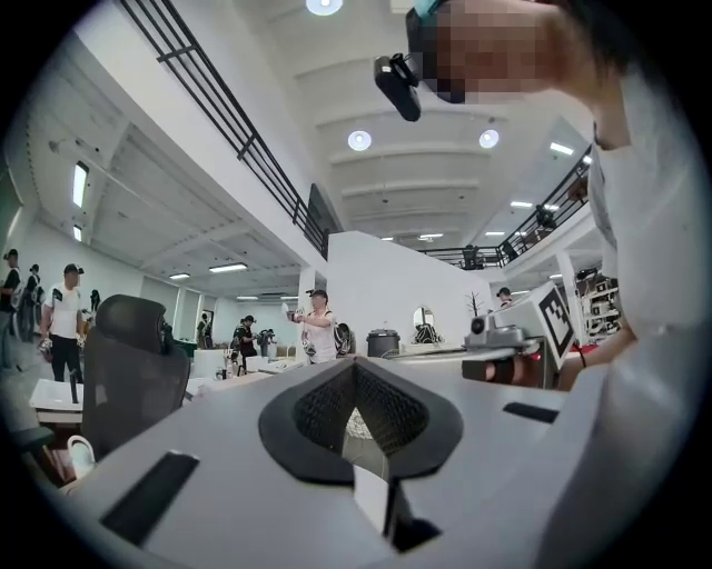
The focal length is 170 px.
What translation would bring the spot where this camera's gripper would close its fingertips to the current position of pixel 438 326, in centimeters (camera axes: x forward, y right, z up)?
(325.3, 183.1, -94.9)

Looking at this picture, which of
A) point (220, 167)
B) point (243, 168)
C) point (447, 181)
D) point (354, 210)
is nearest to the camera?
point (220, 167)

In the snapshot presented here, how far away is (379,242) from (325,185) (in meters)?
2.251

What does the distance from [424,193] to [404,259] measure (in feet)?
10.322

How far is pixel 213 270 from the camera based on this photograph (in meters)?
2.983

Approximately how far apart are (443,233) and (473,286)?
4559 mm

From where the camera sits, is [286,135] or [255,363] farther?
[286,135]

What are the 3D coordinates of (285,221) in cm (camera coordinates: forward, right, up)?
(241.6, -106.9, 91.1)

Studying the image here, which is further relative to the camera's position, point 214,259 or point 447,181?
point 447,181

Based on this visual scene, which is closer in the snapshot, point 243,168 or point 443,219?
point 243,168

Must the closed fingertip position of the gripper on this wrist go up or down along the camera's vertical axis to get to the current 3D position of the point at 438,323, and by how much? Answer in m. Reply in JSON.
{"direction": "down", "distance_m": 0.903}

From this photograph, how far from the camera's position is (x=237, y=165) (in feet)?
4.571

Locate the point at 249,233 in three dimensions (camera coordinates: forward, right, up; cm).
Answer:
(247.7, -173.8, 77.4)

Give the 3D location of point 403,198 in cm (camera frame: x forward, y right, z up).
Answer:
(556.5, 175.8, 296.0)

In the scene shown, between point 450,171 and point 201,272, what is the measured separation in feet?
26.424

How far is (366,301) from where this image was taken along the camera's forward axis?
12.308ft

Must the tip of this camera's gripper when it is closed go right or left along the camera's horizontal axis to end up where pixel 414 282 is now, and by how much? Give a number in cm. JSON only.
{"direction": "right", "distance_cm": 137.8}

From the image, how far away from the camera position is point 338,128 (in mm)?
3355

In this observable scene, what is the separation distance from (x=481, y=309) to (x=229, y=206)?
491.1 cm

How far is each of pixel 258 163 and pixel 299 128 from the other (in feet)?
6.750

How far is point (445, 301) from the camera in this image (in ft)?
11.529

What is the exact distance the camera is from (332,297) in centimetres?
394.4

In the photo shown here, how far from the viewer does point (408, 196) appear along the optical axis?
5.443m

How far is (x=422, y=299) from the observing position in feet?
11.802

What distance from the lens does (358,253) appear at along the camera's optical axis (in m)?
4.204

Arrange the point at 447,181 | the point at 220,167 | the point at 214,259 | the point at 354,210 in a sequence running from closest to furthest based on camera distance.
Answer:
the point at 220,167
the point at 214,259
the point at 447,181
the point at 354,210

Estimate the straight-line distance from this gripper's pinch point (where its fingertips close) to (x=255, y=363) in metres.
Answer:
2.790
